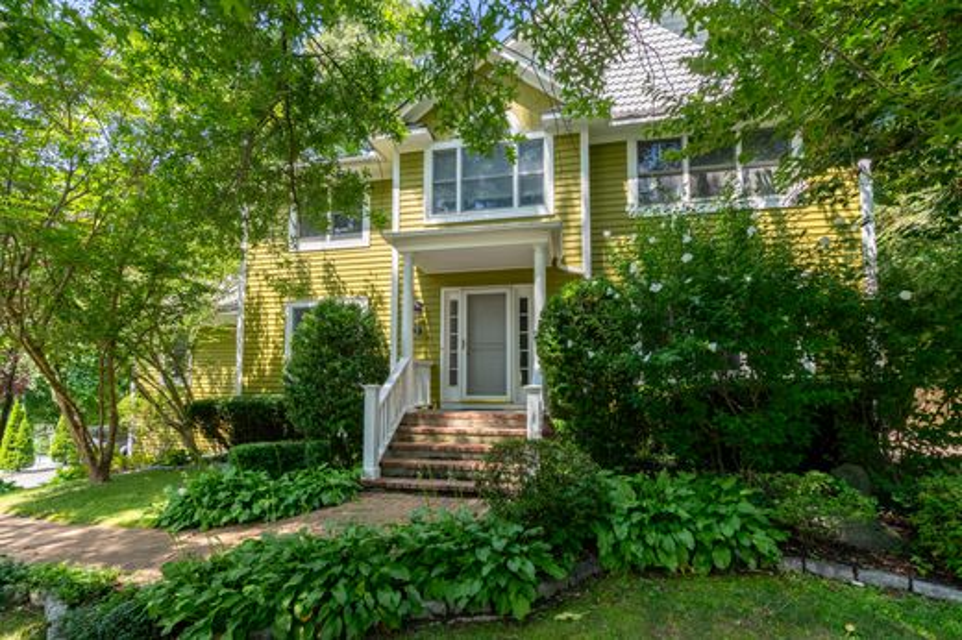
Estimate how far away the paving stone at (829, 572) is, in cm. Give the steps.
Endpoints: (804, 564), (854, 575)
Physical span ≈ 38.1 cm
Span in pixels = √((854 − 804)² + (575 − 564)²) = 51 px
Focal length ≈ 500 px
Distance from the camera = focal length × physical span / span in pixels = 500 × 38.1 / 51 = 373.5 cm
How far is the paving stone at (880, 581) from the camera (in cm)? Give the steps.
Endpoints: (857, 574), (910, 585)
Physical span ≈ 39.5 cm
Span in pixels = √((910 − 857)² + (585 − 574)²) = 54 px
Distance from the camera = focal length × physical span / span in pixels = 500 × 39.5 / 54 = 365.7 cm
